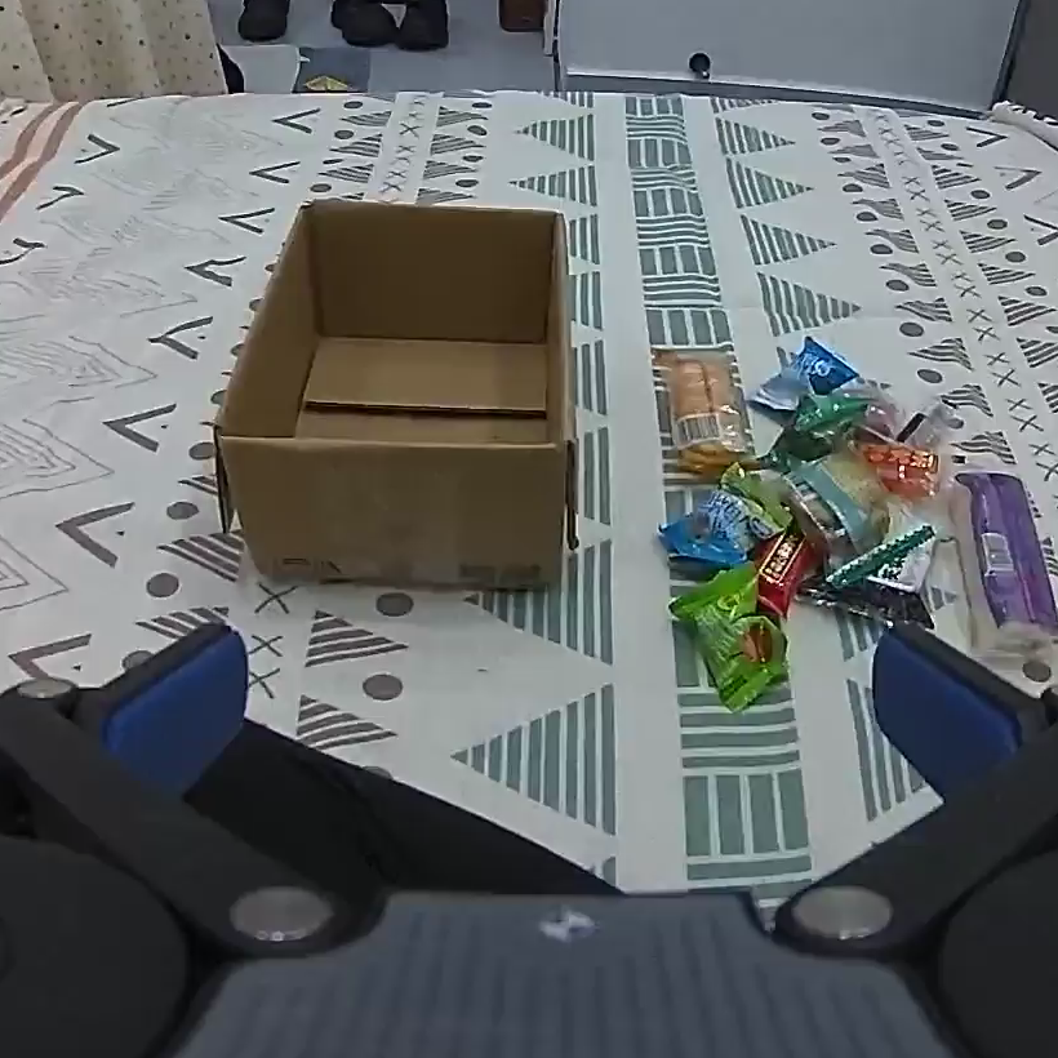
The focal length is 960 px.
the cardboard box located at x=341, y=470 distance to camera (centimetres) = 38.5
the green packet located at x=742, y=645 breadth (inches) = 1.4
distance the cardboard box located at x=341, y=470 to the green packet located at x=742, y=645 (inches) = 7.5
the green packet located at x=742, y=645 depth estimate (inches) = 16.4
